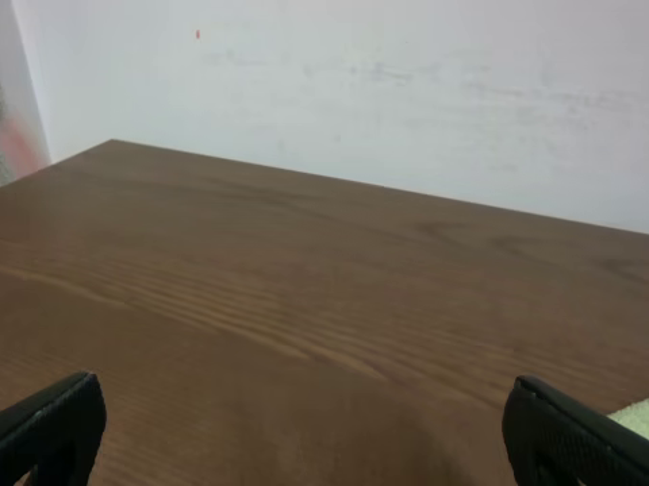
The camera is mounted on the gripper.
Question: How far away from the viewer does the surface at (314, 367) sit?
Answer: roughly 32.8 centimeters

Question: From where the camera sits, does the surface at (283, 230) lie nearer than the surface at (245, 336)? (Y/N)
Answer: N

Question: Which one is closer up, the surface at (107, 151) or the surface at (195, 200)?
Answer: the surface at (195, 200)

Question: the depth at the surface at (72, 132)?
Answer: roughly 78.4 centimeters

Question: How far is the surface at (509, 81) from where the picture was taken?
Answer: roughly 55.8 centimeters

